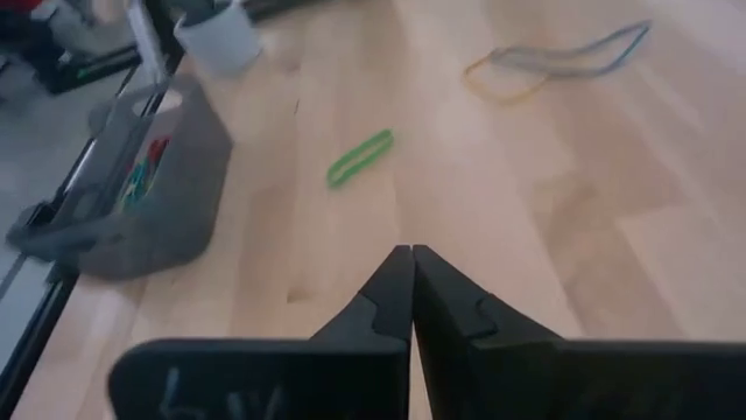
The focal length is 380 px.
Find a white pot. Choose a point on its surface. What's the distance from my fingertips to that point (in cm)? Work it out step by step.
Where the fingertips would meet: at (408, 273), depth ~ 10.9 cm
White pot: at (218, 41), depth ~ 50.9 cm
Forward = object depth - fingertip depth = 50.9 - 10.9 = 40.0 cm
Right of the fingertips ~ -21.7 cm
Down from the fingertips ~ -24.5 cm
Distance = sqrt(forward**2 + right**2 + down**2) = sqrt(40.0**2 + (-21.7)**2 + (-24.5)**2) = 51.7 cm
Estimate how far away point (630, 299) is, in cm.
21.3
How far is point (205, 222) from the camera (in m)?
0.34
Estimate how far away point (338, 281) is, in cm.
27.9
